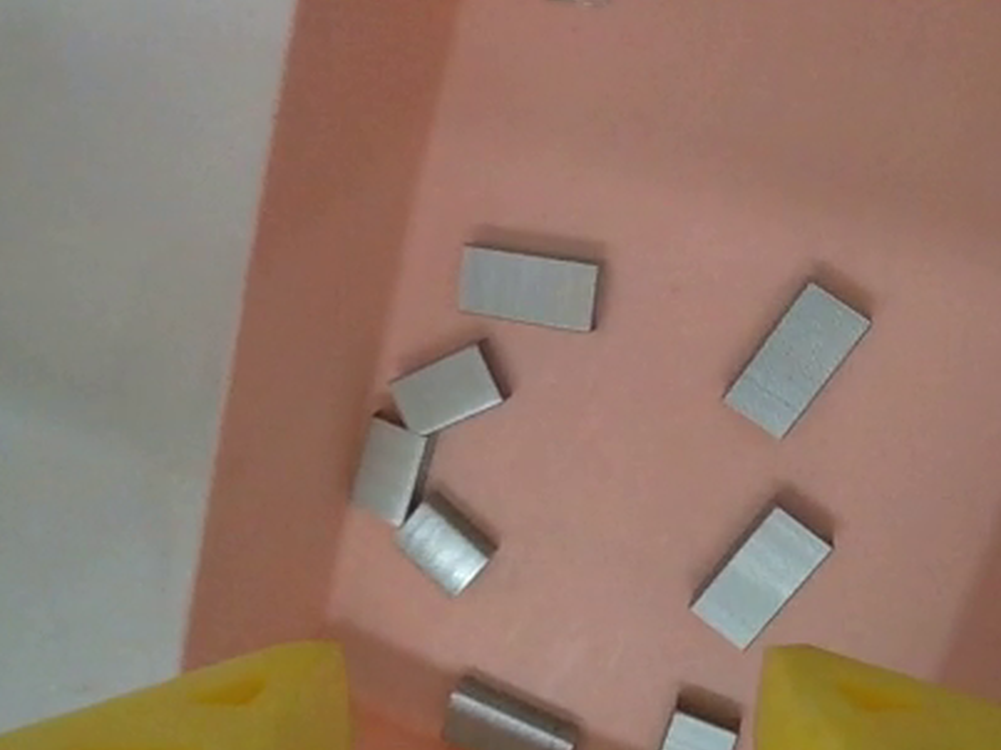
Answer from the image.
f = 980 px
The staple near (818, 334) is at a depth of 168 mm.
From the image, the width of the staple near (818, 334) is estimated at 12 mm.
The real-world length of the staple near (818, 334) comes to approximately 26 mm.
